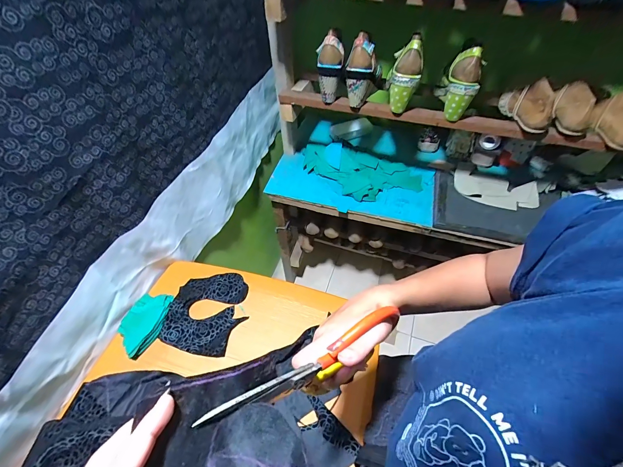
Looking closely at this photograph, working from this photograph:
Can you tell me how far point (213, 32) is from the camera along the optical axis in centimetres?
59.2

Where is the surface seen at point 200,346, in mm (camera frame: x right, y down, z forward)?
(-203, 206, 558)

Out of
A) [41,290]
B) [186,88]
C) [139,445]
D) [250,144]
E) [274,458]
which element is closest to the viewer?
[139,445]

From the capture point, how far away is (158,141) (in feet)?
1.779

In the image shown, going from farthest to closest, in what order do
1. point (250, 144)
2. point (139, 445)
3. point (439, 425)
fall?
point (250, 144), point (439, 425), point (139, 445)

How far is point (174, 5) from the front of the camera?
48.8 centimetres

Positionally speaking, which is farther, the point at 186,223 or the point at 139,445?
the point at 186,223

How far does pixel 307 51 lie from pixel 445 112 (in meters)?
0.366

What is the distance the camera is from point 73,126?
39.9 cm

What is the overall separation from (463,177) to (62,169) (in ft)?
3.256

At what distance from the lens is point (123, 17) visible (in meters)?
0.416

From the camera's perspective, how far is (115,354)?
561mm

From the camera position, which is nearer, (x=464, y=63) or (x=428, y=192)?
(x=464, y=63)

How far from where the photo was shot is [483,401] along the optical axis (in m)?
0.210

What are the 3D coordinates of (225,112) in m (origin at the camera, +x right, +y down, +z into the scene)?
(-0.197, -0.278, 0.702)

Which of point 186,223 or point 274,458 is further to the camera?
point 186,223

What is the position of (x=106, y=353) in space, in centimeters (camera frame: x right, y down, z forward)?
(-37.7, 22.0, 56.3)

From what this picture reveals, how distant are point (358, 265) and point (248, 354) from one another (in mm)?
980

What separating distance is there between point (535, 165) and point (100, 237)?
1203 millimetres

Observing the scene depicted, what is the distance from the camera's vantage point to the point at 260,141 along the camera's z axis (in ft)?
3.075

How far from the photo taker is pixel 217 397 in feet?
0.694

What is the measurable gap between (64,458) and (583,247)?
25.43 inches

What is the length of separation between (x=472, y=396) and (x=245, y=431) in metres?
0.160
